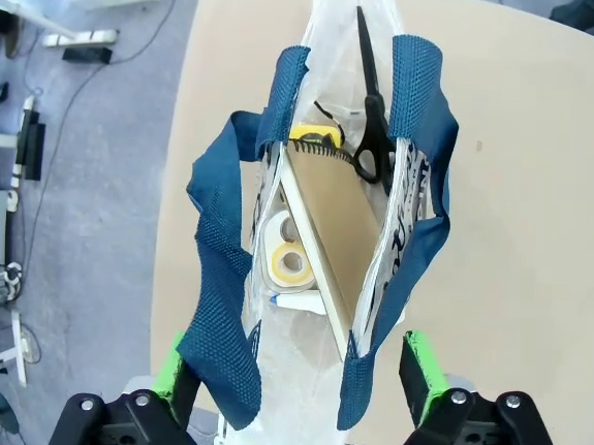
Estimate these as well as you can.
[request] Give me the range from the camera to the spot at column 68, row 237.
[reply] 1.53m from the camera.
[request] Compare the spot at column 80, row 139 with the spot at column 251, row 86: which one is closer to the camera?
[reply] The spot at column 251, row 86, by the look of it.
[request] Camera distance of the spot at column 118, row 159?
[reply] I'd estimate 1.44m.
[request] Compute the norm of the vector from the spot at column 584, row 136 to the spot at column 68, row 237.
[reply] It comes to 1.86m.
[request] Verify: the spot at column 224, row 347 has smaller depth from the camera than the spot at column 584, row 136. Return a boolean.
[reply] true
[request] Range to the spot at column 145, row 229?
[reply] Estimated at 1.44m.
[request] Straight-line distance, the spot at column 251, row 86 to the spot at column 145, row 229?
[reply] 1.18m or so.
